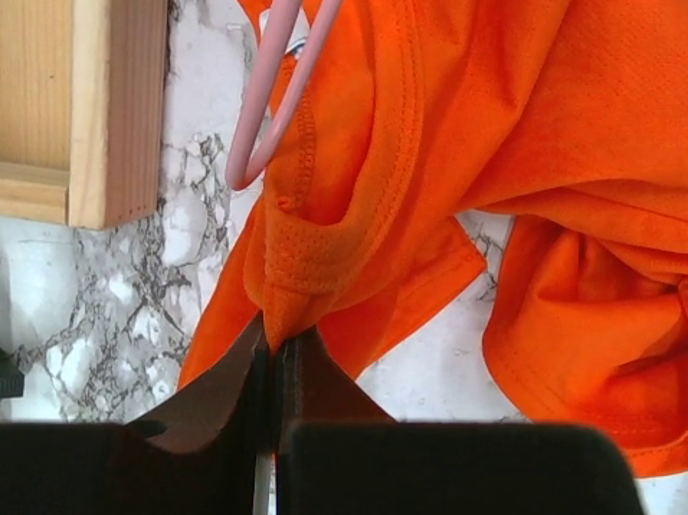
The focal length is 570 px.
Query: How far does the spot at x=585, y=393 lie from the point of view of this shot? In cm, please. Roughly is fine. Just the number.
Result: 23
Query: How far does the spot at x=351, y=229 lie from the point of view of this shot? In cm, please. Roughly is fine. Just the number.
Result: 13
Query: How far does the spot at x=48, y=430 lie from the point of view of this shot? In cm, please. Roughly is fine. Just the number.
Result: 3
Query: How far does the spot at x=66, y=7 lie from the point of view of this shot? In cm, please. Roughly is fine. Just the number.
Result: 25
Query: How far does the spot at x=580, y=120 lie from the point of view of this shot? In cm, please. Roughly is fine. Just the number.
Result: 20
Query: How far does the spot at x=416, y=141 lie from the point of view of this shot? In cm, please. Roughly is fine. Just the number.
Result: 15
Query: Tell me how far into the scene the spot at x=170, y=89 sits, measured from the camera. In cm, please. Roughly is fine. Just the number.
Result: 26
Query: I need the actual distance from the spot at x=48, y=430 to the spot at x=585, y=393, not the on-screen one. In cm, please. Roughly is fine. Just the number.
Result: 24
